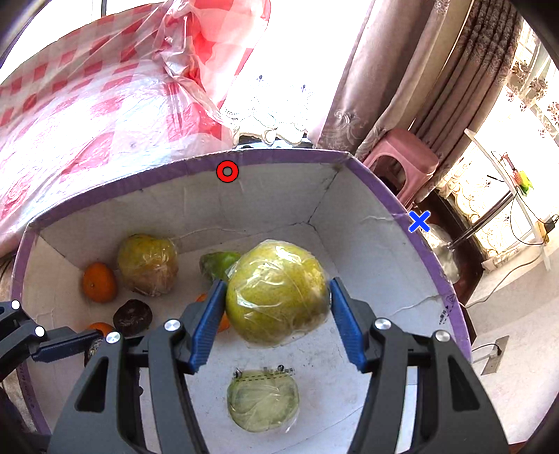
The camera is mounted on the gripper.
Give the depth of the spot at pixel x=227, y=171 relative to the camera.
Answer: 0.163 meters
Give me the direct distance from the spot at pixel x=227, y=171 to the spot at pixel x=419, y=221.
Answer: 1.428 meters
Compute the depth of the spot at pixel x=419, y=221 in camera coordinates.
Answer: 1.208 meters
